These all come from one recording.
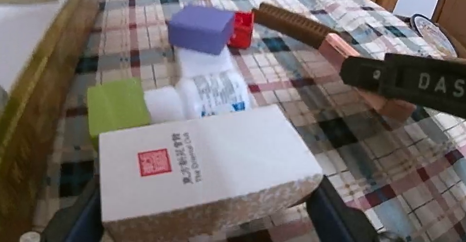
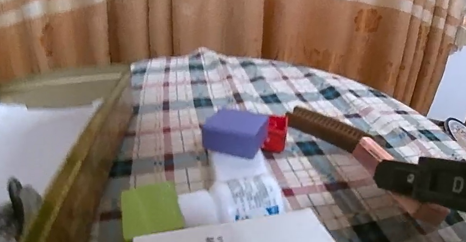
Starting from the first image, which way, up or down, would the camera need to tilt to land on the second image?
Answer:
Up.
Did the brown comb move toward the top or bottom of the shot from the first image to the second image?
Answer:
Bottom.
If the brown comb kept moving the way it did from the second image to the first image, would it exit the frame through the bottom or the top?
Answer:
The top.
